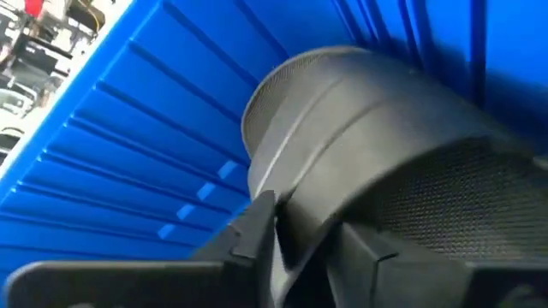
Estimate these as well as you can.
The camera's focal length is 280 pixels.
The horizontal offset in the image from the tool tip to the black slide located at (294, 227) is 0.4 cm to the left.
